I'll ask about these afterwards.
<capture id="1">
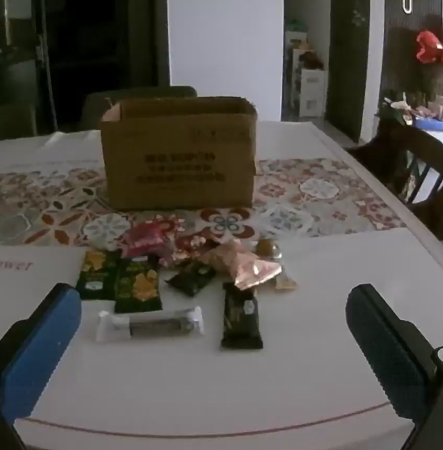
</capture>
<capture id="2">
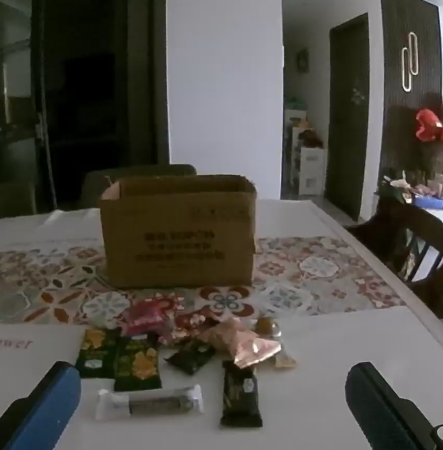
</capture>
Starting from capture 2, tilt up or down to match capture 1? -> down
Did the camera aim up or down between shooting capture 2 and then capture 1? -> down
